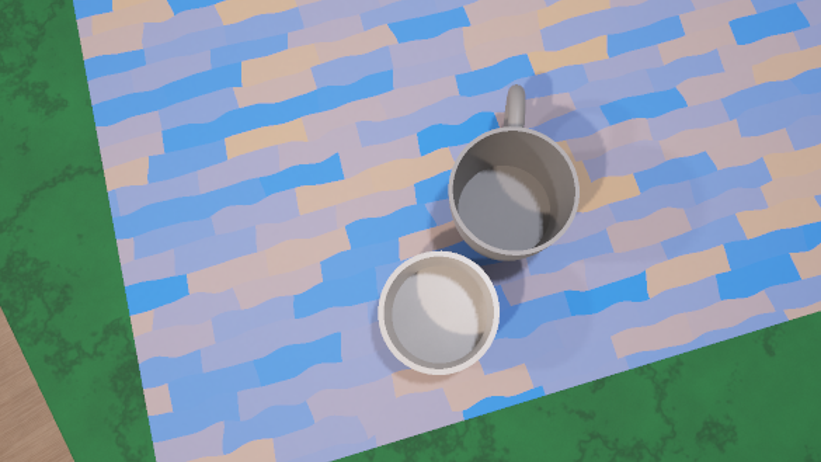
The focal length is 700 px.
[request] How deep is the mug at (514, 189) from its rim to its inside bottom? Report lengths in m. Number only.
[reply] 0.069
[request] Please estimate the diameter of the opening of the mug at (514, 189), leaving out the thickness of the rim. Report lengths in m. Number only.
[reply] 0.068
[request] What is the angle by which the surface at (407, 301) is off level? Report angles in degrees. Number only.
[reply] 0
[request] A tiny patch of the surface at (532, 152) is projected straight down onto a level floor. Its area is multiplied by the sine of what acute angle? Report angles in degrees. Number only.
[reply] 3
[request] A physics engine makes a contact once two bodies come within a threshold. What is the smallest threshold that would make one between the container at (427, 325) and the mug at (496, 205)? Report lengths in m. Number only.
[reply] 0.008
